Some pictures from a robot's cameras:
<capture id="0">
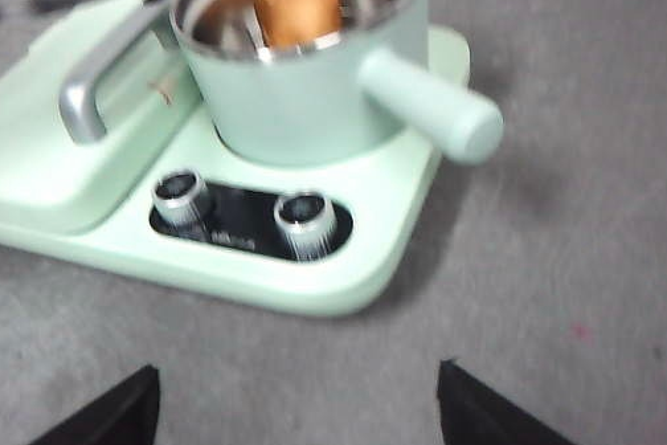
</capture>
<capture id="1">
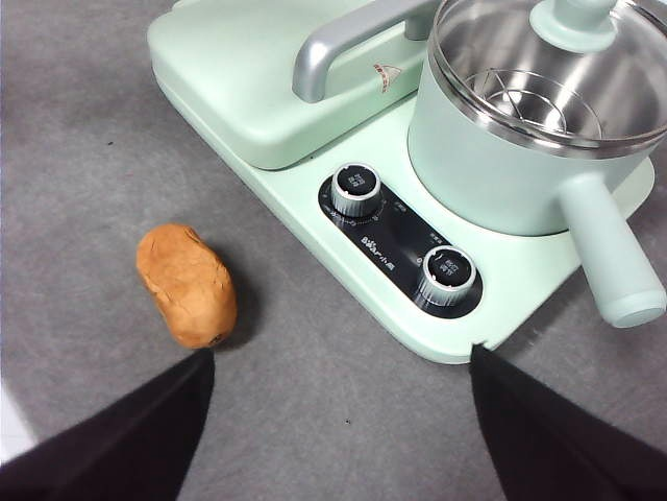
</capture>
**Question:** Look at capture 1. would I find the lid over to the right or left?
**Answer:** left

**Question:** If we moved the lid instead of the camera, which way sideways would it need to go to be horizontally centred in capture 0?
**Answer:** right

